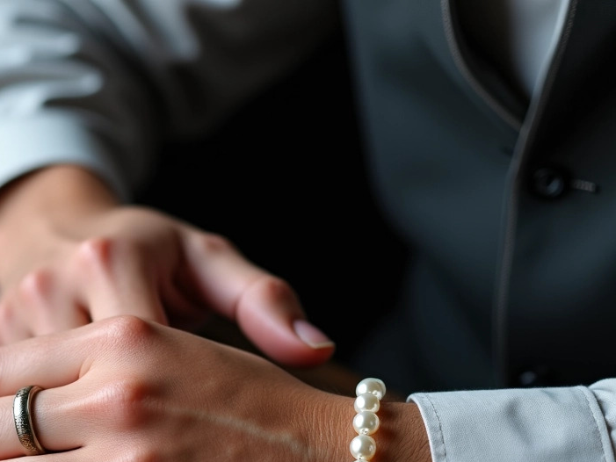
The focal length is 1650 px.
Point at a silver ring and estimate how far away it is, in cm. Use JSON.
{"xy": [26, 420], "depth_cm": 52.1}
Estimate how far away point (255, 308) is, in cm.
59.2
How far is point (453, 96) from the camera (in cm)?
62.6
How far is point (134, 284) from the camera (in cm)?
58.6
